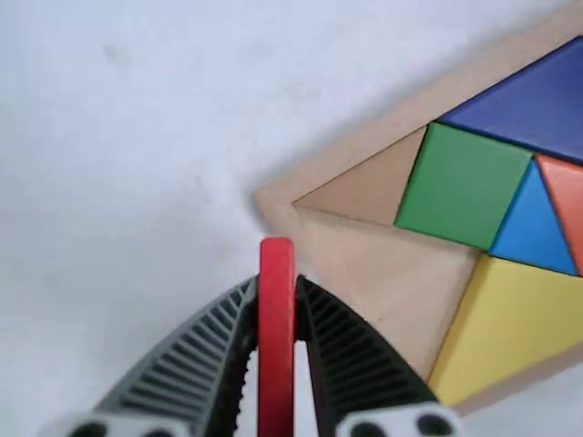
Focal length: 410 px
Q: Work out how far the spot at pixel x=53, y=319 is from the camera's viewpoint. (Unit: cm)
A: 16
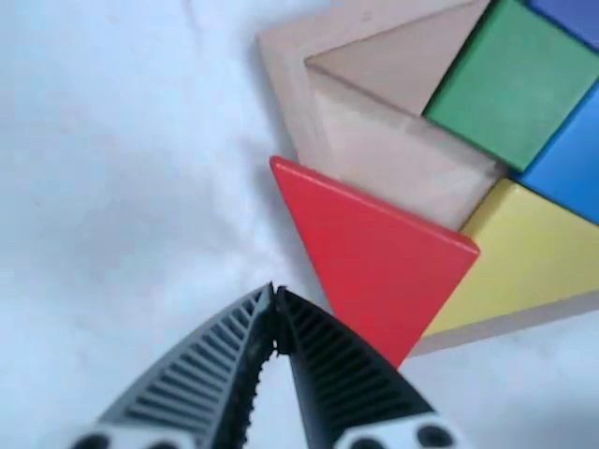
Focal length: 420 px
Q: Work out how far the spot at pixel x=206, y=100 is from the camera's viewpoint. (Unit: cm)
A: 13
